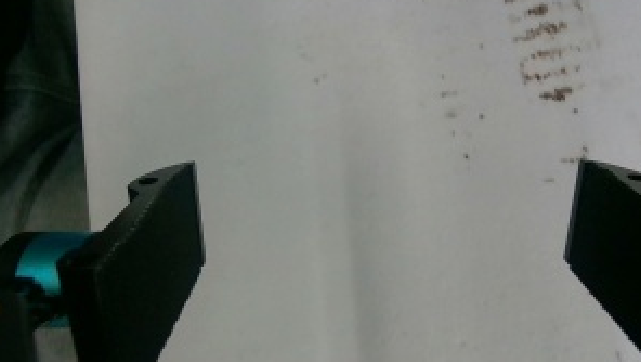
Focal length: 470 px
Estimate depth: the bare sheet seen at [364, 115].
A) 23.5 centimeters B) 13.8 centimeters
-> A)
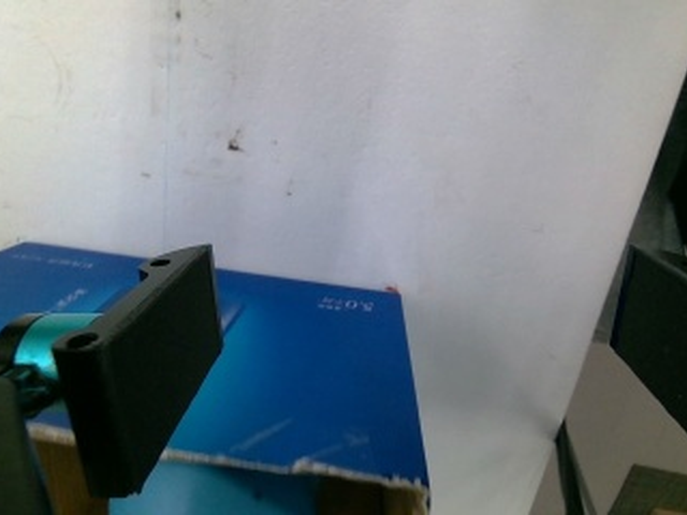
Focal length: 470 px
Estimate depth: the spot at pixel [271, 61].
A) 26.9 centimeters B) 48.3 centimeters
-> A)
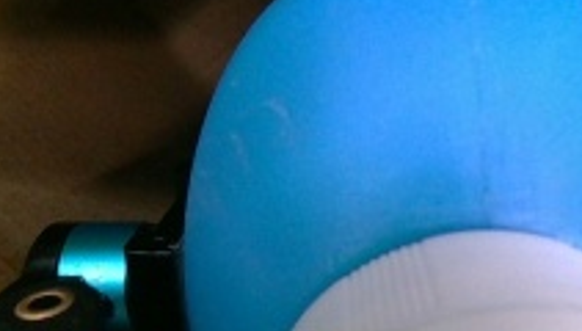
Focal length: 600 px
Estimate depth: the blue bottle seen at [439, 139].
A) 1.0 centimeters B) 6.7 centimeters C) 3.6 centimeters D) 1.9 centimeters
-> B)
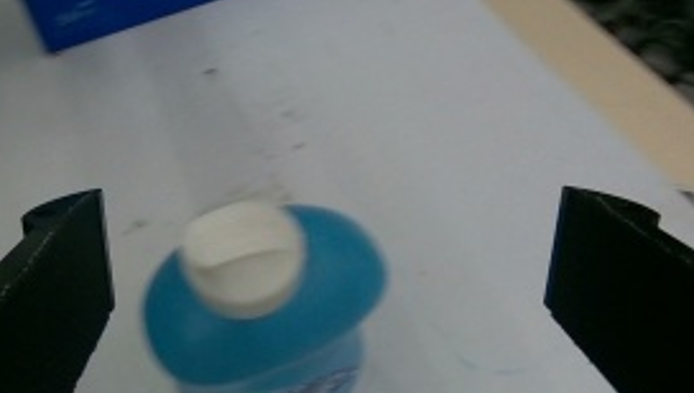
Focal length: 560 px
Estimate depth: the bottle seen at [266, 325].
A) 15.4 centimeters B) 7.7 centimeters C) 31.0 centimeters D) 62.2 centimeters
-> A)
